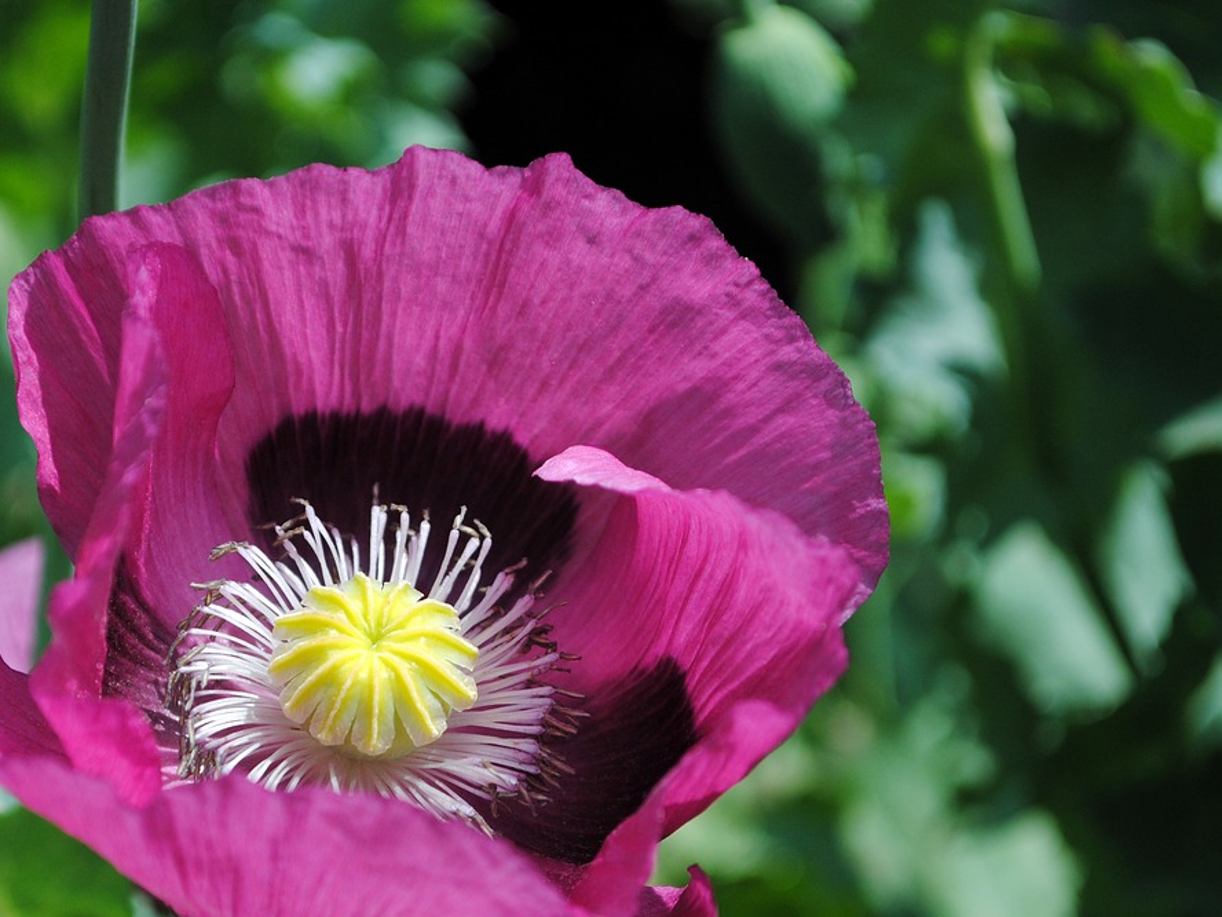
Q1. Am I right that the yellow stigma disc at (372, 665) is wider than 47 mm? (Y/N)
A1. N

Q2. Looking at this photo, what's the depth of the yellow stigma disc at (372, 665), in mm?
A2. roughly 262 mm

